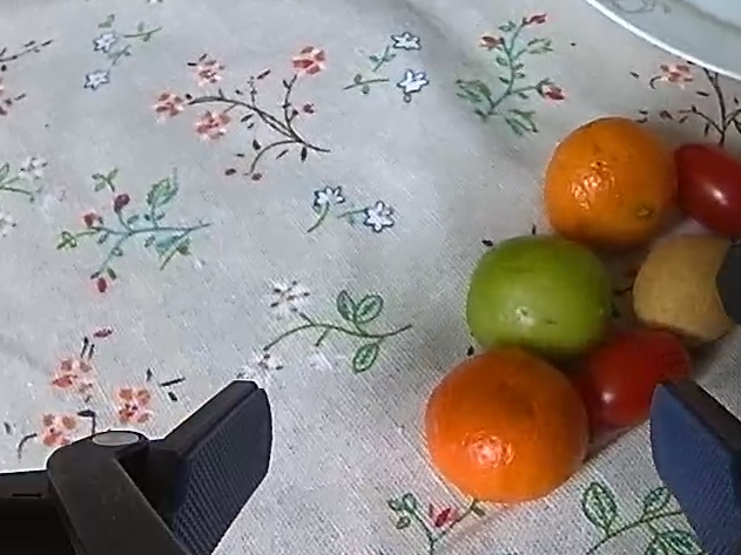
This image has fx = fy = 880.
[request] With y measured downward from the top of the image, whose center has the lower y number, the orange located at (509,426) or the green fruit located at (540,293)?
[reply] the green fruit
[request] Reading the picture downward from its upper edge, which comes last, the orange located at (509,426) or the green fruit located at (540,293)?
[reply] the orange
